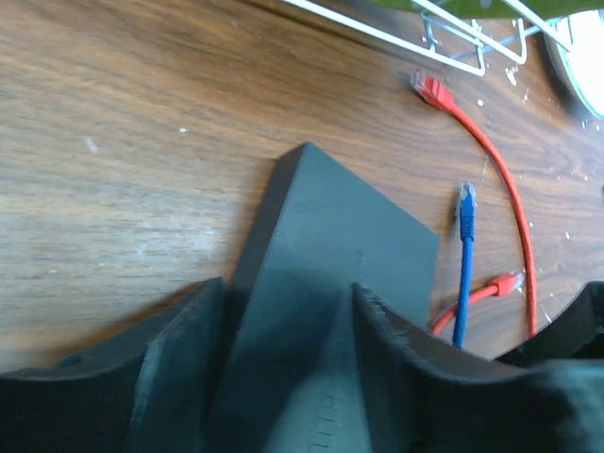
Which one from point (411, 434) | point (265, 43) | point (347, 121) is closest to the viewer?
point (411, 434)

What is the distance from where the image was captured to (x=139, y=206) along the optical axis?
139mm

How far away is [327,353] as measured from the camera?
150mm

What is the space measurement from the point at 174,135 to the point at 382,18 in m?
0.173

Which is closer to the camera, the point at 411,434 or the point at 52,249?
the point at 411,434

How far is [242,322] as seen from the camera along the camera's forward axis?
13.1 centimetres

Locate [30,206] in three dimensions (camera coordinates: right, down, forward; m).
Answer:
(-0.091, -0.008, 0.120)

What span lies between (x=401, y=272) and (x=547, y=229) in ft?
0.824

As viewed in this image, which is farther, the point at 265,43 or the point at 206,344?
the point at 265,43

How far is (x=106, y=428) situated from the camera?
6.1 cm

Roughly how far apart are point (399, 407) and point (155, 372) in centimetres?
5.4

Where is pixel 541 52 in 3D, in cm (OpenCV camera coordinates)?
(26.3, -20.0, 41.0)

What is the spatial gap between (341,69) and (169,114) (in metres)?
0.110

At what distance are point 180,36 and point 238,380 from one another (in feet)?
0.471

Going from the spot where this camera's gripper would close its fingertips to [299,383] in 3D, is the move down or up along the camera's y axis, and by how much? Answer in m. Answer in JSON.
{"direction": "down", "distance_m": 0.035}

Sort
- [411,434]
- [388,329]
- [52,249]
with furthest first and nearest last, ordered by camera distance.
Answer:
[52,249]
[388,329]
[411,434]

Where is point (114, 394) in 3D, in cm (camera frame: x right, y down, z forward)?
(-3.4, 2.9, 6.3)

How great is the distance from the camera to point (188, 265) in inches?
5.80

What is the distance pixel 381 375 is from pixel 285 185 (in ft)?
0.292

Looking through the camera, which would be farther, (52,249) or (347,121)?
(347,121)

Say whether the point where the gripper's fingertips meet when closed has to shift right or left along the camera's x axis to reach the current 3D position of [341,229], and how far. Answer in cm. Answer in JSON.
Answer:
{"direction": "right", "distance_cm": 2.3}

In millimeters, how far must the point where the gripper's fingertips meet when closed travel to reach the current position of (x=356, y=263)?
36

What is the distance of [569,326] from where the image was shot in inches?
5.26

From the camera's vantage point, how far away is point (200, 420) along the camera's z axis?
0.380ft

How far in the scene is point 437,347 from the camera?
83 millimetres

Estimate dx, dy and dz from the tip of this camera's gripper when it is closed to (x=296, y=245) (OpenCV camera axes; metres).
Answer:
(0.004, -0.018, 0.001)

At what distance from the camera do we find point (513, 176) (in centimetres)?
32.6
